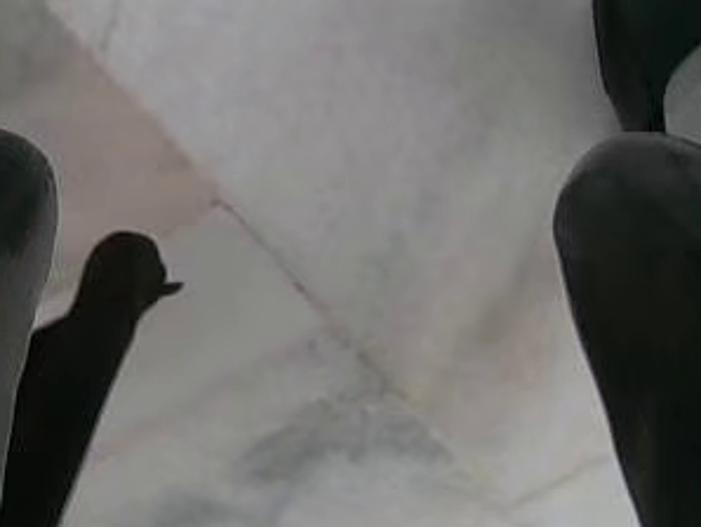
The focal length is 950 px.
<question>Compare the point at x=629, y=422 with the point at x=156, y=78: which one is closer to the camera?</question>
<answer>the point at x=629, y=422</answer>
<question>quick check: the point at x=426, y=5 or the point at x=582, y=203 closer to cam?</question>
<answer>the point at x=582, y=203</answer>
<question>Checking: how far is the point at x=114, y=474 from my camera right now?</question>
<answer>69 centimeters</answer>
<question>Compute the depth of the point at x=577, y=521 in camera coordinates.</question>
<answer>70 centimeters</answer>
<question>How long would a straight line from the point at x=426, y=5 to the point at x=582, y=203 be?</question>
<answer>51 centimeters</answer>
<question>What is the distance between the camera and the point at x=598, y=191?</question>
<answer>10 centimeters</answer>
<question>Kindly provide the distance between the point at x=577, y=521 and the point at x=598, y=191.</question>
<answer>64 centimeters</answer>
